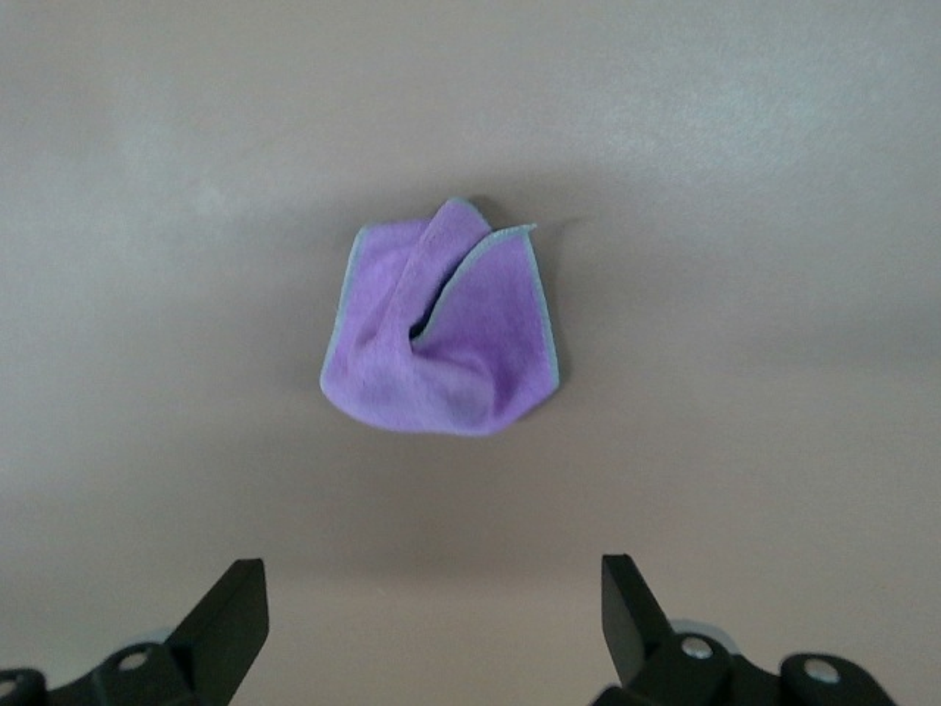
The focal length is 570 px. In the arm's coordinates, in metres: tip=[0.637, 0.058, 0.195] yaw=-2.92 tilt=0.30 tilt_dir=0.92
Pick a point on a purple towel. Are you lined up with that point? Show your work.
Purple towel: pixel (443, 346)
Spot straight below the gripper: (527, 359)
Error right in the picture ≈ -0.044 m
Error up in the picture ≈ 0.015 m
Picture right, in the arm's axes = (cos(yaw), sin(yaw)) = (cos(-2.92), sin(-2.92)) = (-0.976, -0.220)
Picture up, in the arm's axes = (-sin(yaw), cos(yaw)) = (0.220, -0.976)
Move = error right × picture right + error up × picture up = -0.044 × (-0.976, -0.220) + 0.015 × (0.220, -0.976) = (0.046, -0.005) m
Target = tip + move = (0.637, 0.058) + (0.046, -0.005) = (0.683, 0.053) m
Length of the move = √(0.046² + (-0.005)²) = 0.046 m
Lined up (within 0.02 m)? 0.046 ≥ 0.02, so no
